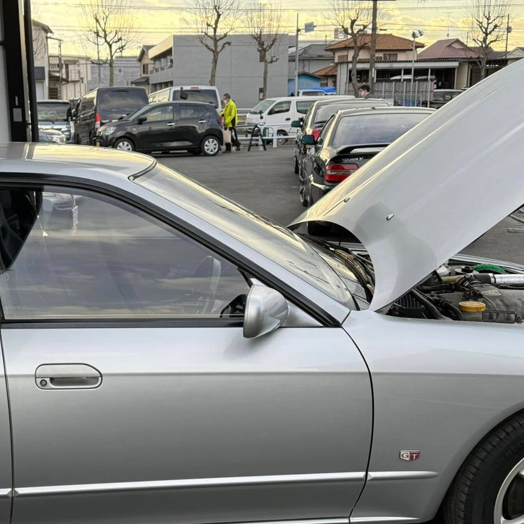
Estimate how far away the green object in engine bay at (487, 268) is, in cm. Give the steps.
Opposite edges: (472, 268), (505, 270)
Physical size ≈ 16.9 cm
Size in the image = √((505 - 472)² + (270 - 268)²) = 33 px
Focal length ≈ 790 px
Depth = focal length · physical size / size in the image = 790 · 16.9 / 33 = 404.6 cm
